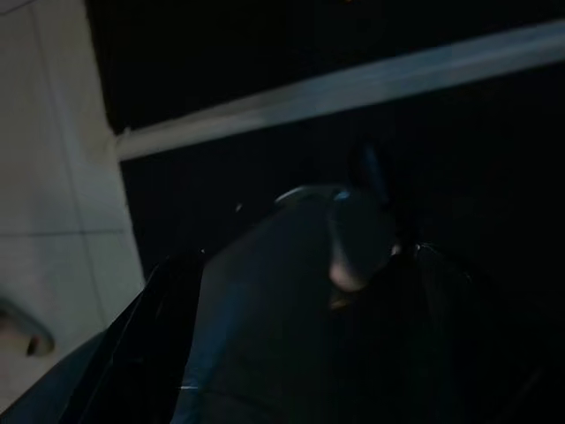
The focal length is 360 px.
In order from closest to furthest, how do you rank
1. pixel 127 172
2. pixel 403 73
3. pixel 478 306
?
pixel 478 306 < pixel 403 73 < pixel 127 172

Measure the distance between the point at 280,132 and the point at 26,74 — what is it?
0.756 metres

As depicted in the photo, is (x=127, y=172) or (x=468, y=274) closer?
(x=468, y=274)

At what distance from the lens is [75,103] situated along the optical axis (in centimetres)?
88.3

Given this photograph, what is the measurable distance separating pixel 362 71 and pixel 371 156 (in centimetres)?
14.5

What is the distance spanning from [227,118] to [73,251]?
586 millimetres

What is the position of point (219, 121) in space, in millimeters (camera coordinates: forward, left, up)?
(711, 124, 171)

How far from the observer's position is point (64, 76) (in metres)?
0.888

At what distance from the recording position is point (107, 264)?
90.5 centimetres

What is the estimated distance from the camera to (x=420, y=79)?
1.919 ft

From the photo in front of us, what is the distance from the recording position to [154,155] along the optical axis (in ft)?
2.591

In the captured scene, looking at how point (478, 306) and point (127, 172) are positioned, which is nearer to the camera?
point (478, 306)

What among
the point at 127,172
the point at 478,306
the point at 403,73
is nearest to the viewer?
the point at 478,306

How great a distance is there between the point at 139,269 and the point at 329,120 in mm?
579

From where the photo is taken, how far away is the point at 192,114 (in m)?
0.732

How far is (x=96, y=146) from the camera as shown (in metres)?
0.864

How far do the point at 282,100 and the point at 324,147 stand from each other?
0.117 metres

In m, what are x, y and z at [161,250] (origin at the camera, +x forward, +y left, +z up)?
(0.821, 0.275, -0.098)

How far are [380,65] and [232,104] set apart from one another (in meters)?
0.279

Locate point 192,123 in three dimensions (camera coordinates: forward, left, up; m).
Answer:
(0.734, 0.183, 0.173)

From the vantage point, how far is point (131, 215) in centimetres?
85.3

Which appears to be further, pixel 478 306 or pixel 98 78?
pixel 98 78

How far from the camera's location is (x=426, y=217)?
2.060 feet
